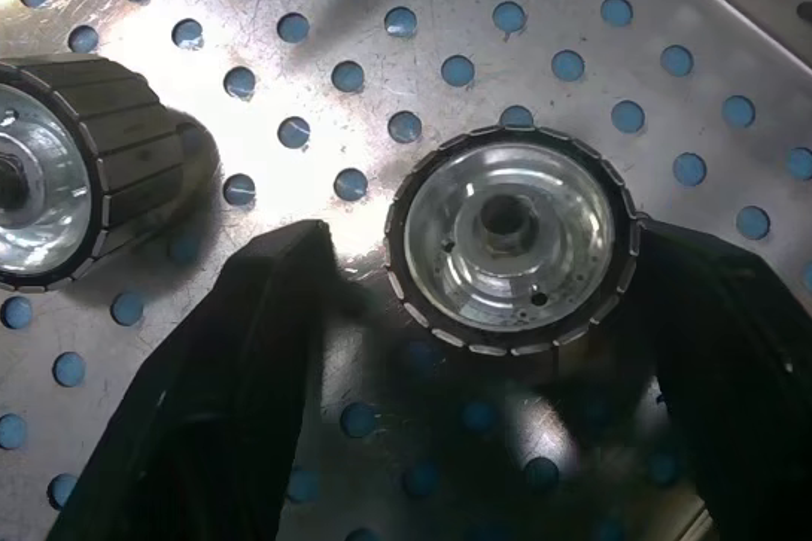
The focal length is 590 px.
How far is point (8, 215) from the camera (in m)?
0.09
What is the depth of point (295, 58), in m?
0.11
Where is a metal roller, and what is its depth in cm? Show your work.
Pixel: (57, 163)
Endpoints: (58, 55), (58, 286)
Size in the image = 286 − 55 = 231 px
Actual size ≈ 3.5 cm
Distance from the camera = focal length × actual size / size in the image = 590 × 3.5 / 231 = 8.9 cm
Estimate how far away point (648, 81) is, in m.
0.11
